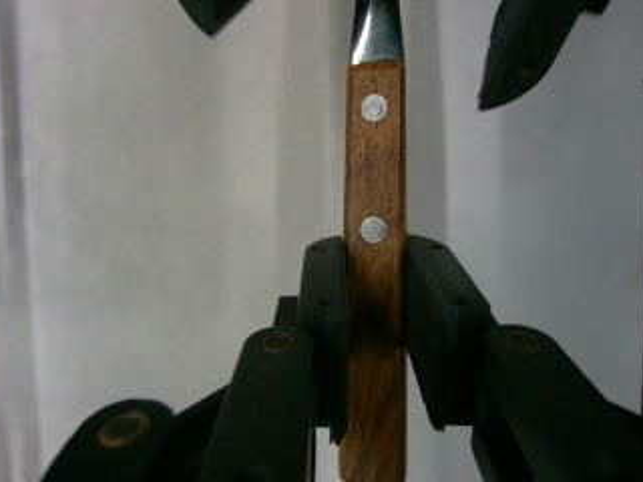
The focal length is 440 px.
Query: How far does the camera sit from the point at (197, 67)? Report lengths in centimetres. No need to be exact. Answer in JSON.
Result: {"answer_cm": 15}
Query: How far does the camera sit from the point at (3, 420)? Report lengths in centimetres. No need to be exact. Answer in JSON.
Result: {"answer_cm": 17}
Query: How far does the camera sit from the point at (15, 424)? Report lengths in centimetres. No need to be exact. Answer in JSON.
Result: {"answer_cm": 17}
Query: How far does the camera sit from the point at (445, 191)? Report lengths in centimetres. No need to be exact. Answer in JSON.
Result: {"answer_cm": 14}
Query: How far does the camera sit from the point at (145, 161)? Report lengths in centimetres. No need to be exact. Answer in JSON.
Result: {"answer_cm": 16}
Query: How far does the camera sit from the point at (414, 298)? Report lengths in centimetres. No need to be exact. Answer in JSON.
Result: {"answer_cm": 8}
